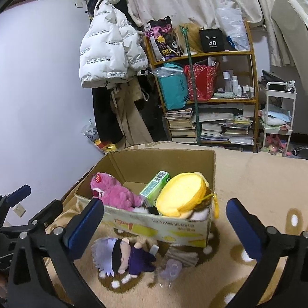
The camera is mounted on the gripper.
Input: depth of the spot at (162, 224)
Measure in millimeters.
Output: about 181 mm
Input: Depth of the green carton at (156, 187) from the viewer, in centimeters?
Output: about 28.8 cm
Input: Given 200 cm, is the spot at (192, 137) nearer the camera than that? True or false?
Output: true
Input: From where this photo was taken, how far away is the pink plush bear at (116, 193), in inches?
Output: about 10.4 in
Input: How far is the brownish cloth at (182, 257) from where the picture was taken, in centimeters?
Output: about 20.6 cm
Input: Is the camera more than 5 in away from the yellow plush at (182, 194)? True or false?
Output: true
